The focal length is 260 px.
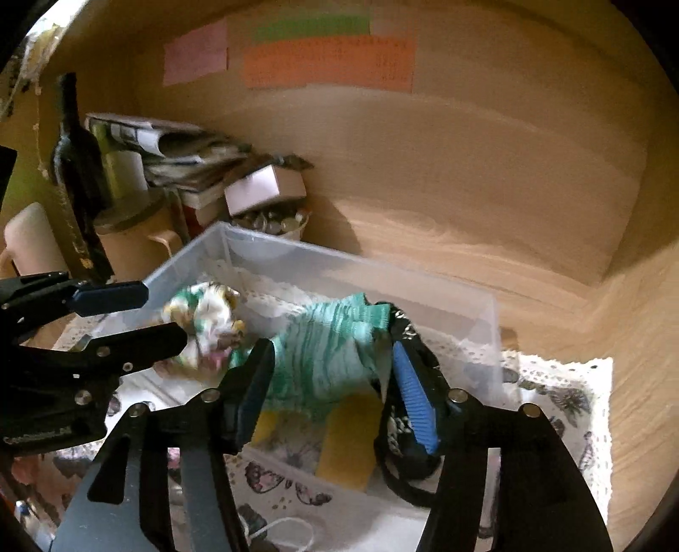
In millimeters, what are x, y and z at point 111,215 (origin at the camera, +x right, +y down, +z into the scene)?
(-227, -68, 191)

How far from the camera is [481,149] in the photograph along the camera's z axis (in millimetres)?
216

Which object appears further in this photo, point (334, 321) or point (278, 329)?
point (278, 329)

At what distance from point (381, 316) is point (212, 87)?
1.207 feet

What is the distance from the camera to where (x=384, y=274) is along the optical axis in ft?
0.663

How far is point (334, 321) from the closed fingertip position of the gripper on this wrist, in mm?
23

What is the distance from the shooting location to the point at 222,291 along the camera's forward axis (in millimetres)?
186

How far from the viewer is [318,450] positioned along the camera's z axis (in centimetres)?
15.4

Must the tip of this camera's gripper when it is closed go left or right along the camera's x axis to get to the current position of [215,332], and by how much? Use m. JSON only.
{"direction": "left", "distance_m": 0.082}

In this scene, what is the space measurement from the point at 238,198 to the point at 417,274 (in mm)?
207

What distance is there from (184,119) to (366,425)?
0.455 m

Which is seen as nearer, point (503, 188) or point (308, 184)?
point (503, 188)

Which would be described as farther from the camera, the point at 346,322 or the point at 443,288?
the point at 443,288

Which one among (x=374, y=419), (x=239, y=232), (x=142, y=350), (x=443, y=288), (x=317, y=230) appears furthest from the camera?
(x=317, y=230)

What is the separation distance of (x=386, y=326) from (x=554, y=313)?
305mm

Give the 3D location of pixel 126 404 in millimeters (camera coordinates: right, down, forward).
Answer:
(-180, 107, 156)

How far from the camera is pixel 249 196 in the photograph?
0.870 ft

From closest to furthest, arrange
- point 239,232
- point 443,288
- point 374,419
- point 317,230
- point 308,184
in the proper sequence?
point 374,419, point 443,288, point 239,232, point 308,184, point 317,230

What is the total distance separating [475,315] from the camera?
18.9cm

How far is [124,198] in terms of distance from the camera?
22.2 centimetres

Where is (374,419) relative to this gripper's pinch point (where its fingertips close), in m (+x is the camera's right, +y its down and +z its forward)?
(0.024, 0.048, 0.015)

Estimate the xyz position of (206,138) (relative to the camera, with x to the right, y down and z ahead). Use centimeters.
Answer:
(-16.2, -18.3, 27.0)

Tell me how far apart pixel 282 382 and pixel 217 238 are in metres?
0.159

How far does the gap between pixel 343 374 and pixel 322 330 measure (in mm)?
29

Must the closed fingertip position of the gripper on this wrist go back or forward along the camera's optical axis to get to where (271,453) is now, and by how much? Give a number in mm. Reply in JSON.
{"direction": "forward", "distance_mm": 21}

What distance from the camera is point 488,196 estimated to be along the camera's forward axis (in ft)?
0.794

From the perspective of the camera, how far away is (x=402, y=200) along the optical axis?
0.285 m
